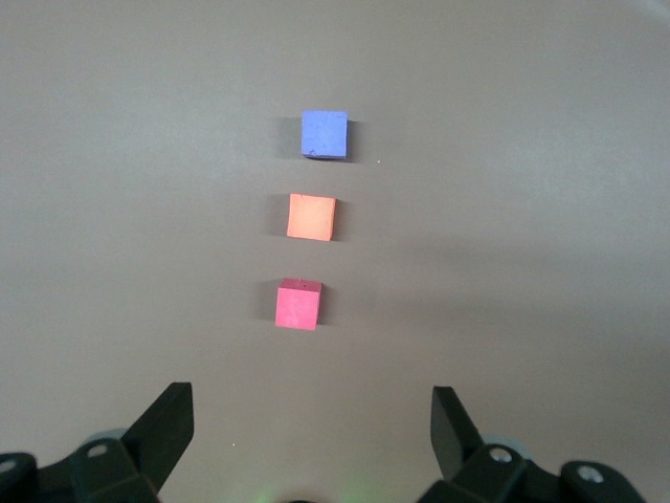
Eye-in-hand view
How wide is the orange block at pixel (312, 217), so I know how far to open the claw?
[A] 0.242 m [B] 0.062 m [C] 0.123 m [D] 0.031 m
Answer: B
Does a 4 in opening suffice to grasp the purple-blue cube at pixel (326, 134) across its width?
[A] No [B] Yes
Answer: B
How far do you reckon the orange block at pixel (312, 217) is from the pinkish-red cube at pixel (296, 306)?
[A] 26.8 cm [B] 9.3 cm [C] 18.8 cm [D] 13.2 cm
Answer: D
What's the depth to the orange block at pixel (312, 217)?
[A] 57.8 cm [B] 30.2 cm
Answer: A
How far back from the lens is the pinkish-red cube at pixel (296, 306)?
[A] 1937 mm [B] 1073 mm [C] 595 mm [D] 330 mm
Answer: C
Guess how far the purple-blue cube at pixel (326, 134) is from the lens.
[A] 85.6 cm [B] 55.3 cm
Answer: B
